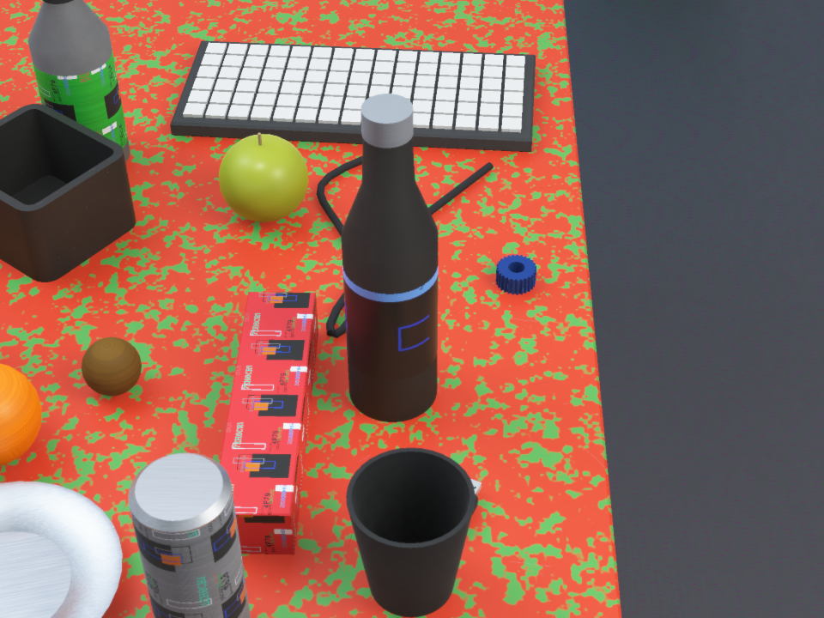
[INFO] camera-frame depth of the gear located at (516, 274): 1021 mm
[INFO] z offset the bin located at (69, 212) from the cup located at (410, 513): 185 mm
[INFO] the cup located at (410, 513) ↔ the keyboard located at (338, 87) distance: 480 mm
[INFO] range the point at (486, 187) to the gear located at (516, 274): 124 mm
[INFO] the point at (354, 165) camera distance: 1137 mm
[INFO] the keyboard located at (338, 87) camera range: 1196 mm
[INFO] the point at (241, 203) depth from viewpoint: 1057 mm
